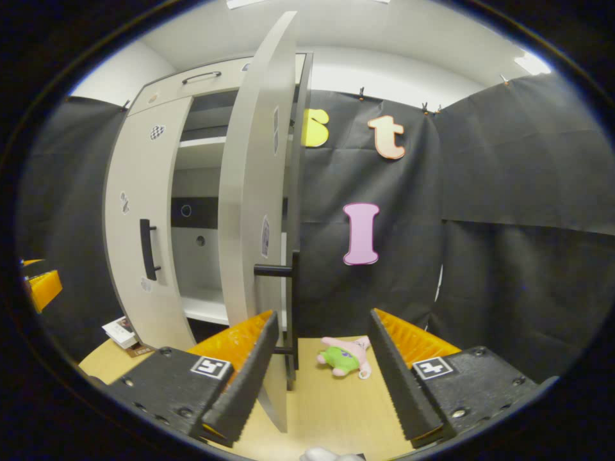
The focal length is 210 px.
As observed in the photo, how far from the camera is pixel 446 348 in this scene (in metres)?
0.07

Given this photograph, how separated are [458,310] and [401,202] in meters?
0.57

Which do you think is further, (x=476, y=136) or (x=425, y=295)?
(x=425, y=295)

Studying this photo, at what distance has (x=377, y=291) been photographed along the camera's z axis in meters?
0.72

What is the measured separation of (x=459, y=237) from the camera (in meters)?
0.65

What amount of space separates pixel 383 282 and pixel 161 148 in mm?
791

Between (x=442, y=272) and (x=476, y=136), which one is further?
(x=442, y=272)

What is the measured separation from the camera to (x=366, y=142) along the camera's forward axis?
2.169 feet

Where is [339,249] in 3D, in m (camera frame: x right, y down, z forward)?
(0.108, 0.073, 0.692)

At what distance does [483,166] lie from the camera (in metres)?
0.51

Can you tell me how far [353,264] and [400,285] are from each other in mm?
235

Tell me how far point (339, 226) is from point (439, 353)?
624mm

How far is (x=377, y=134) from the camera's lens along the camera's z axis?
658mm

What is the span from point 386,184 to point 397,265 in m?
0.35

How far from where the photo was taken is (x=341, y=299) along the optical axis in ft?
2.34

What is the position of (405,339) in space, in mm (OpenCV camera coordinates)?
(52, 67, 88)

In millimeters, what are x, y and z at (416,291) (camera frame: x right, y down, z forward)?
(449, 288, 735)

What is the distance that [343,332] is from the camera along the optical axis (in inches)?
28.71

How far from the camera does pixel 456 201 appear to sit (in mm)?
656

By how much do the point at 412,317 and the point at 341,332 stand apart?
1.070ft
